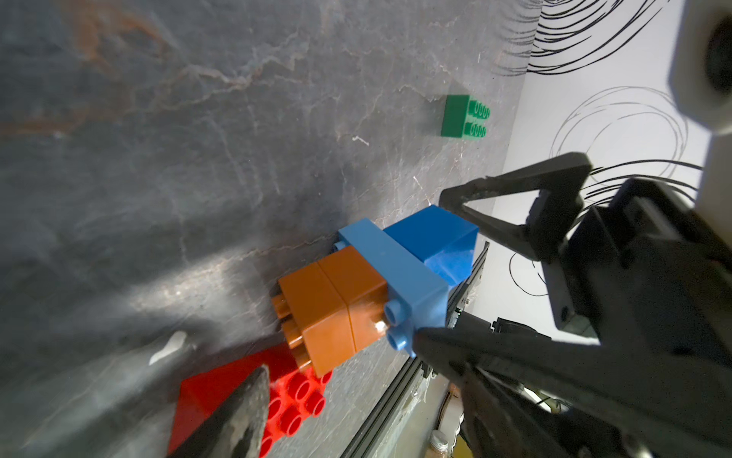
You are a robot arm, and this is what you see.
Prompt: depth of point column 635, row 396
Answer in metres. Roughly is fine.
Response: About 0.06 metres.

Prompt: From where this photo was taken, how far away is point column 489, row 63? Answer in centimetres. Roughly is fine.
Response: About 29 centimetres.

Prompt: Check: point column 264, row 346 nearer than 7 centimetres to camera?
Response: No.

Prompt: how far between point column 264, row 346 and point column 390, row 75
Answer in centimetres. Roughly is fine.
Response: About 15 centimetres.

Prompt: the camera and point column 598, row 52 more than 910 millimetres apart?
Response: No.

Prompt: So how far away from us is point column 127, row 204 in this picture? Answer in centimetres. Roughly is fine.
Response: About 7 centimetres.

